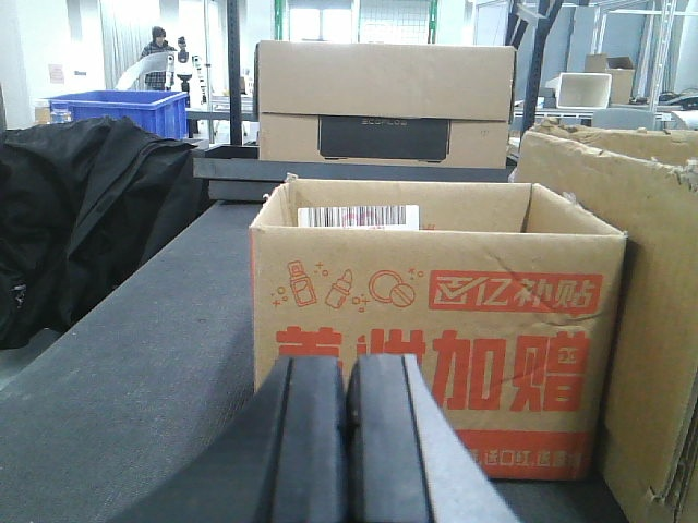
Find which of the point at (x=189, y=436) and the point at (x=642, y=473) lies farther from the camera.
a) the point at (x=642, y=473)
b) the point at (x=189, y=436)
b) the point at (x=189, y=436)

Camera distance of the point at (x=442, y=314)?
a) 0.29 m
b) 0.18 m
a) 0.29 m

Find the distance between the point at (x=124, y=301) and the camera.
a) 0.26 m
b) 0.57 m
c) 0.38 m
b) 0.57 m

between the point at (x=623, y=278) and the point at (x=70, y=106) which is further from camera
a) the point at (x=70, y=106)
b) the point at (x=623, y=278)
a) the point at (x=70, y=106)

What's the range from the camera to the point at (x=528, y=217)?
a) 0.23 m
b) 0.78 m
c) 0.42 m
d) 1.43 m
c) 0.42 m

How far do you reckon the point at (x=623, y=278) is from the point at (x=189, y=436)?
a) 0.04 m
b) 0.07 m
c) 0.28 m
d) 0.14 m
c) 0.28 m

